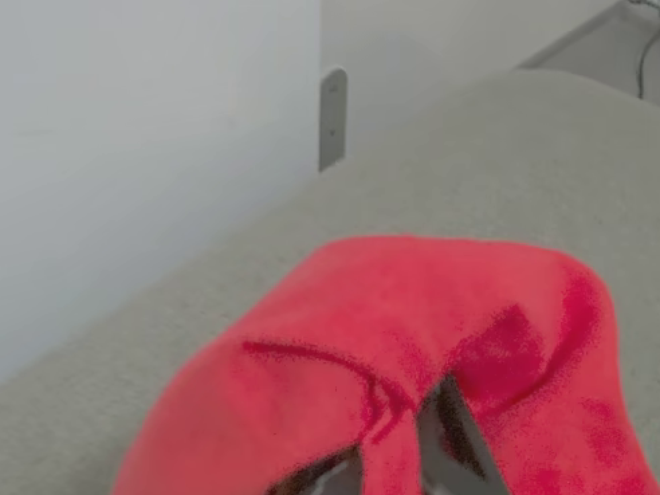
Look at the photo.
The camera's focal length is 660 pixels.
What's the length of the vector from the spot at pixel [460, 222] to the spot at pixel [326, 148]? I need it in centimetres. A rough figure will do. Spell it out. Twenty centimetres.
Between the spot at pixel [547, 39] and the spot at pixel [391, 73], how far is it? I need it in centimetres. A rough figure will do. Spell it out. Thirty-three centimetres.
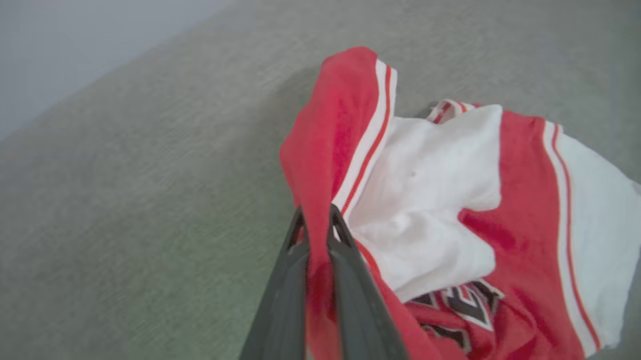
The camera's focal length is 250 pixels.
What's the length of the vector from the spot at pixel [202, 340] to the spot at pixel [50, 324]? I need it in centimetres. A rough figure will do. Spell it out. Ten centimetres.
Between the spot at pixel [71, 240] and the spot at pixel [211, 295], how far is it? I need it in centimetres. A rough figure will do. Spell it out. Ten centimetres.
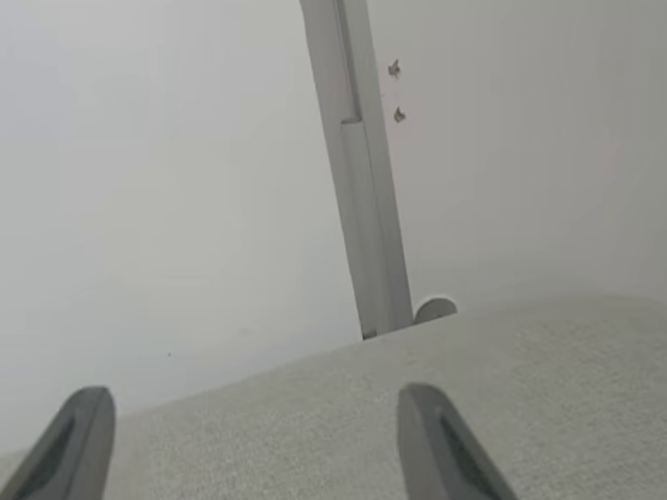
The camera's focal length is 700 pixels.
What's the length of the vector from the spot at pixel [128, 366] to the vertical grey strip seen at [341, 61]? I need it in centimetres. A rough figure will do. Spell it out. Thirty-one centimetres.
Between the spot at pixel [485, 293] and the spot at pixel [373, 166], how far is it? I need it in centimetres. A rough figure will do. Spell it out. Eighteen centimetres.
